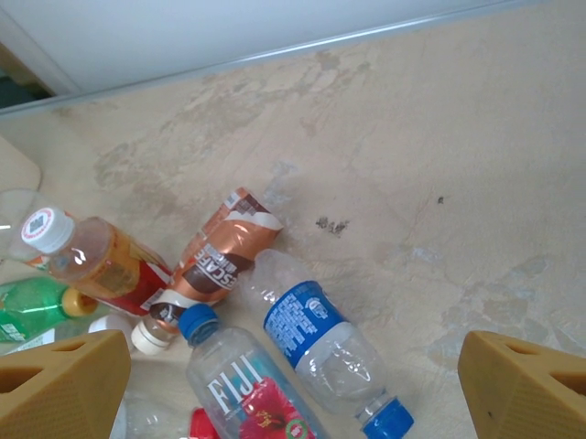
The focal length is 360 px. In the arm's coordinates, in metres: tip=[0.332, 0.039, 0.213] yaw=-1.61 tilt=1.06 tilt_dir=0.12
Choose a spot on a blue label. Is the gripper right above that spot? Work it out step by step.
Blue label: pixel (298, 320)
Spot straight below the gripper: (365, 406)
Offset right in the image ≈ -0.039 m
Offset up in the image ≈ 0.052 m
Image right, in the arm's axes = (cos(yaw), sin(yaw)) = (cos(-1.61), sin(-1.61)) = (-0.039, -0.999)
Image up, in the arm's axes = (-sin(yaw), cos(yaw)) = (0.999, -0.039)
Move = offset right * image right + offset up * image up = -0.039 * (-0.039, -0.999) + 0.052 * (0.999, -0.039) = (0.053, 0.037) m
Target = tip + move = (0.332, 0.039) + (0.053, 0.037) = (0.385, 0.076) m
Length of the move = sqrt(0.053^2 + 0.037^2) = 0.065 m
Lined up (within 0.02 m)? 0.065 >= 0.02, so no
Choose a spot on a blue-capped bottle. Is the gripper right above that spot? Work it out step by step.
Blue-capped bottle: pixel (341, 369)
Spot straight below the gripper: (365, 406)
Offset right in the image ≈ -0.012 m
Offset up in the image ≈ 0.020 m
Image right, in the arm's axes = (cos(yaw), sin(yaw)) = (cos(-1.61), sin(-1.61)) = (-0.039, -0.999)
Image up, in the arm's axes = (-sin(yaw), cos(yaw)) = (0.999, -0.039)
Move = offset right * image right + offset up * image up = -0.012 * (-0.039, -0.999) + 0.020 * (0.999, -0.039) = (0.020, 0.011) m
Target = tip + move = (0.332, 0.039) + (0.020, 0.011) = (0.352, 0.050) m
Length of the move = sqrt(0.020^2 + 0.011^2) = 0.023 m
Lined up (within 0.02 m)? 0.023 >= 0.02, so no
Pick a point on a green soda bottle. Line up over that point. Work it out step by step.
Green soda bottle: pixel (35, 304)
Spot straight below the gripper: (365, 406)
Offset right in the image ≈ -0.298 m
Offset up in the image ≈ 0.088 m
Image right, in the arm's axes = (cos(yaw), sin(yaw)) = (cos(-1.61), sin(-1.61)) = (-0.039, -0.999)
Image up, in the arm's axes = (-sin(yaw), cos(yaw)) = (0.999, -0.039)
Move = offset right * image right + offset up * image up = -0.298 * (-0.039, -0.999) + 0.088 * (0.999, -0.039) = (0.100, 0.294) m
Target = tip + move = (0.332, 0.039) + (0.100, 0.294) = (0.432, 0.333) m
Length of the move = sqrt(0.100^2 + 0.294^2) = 0.311 m
Already lined up (within 0.02 m)? 0.311 >= 0.02, so no
